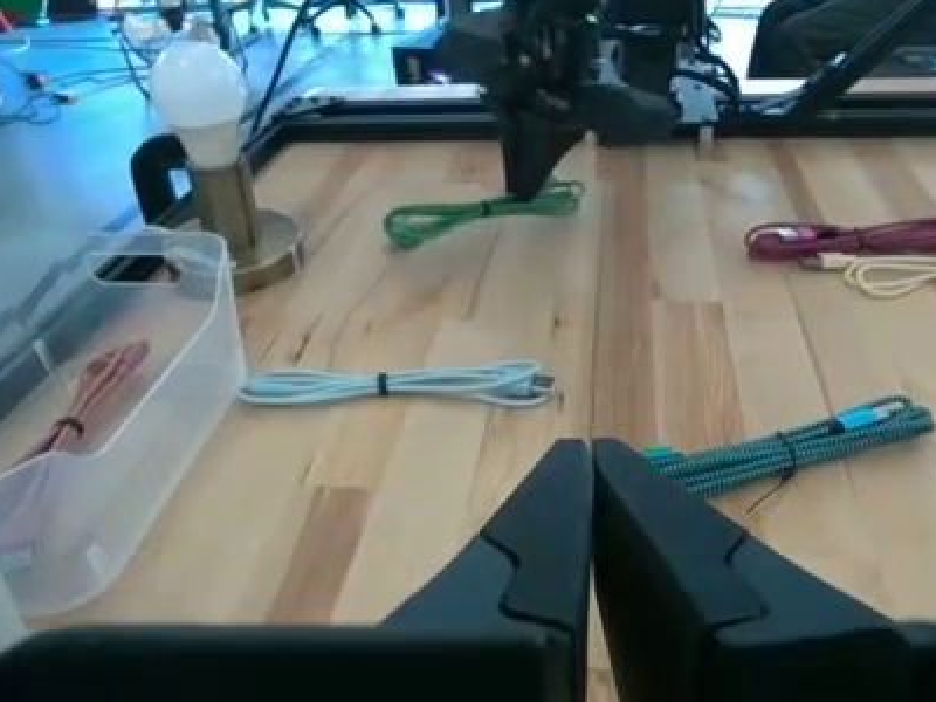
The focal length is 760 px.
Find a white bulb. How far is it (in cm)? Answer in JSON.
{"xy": [197, 83], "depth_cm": 46.6}
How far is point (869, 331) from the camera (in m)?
0.444
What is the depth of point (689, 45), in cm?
70.3
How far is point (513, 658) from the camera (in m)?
0.035
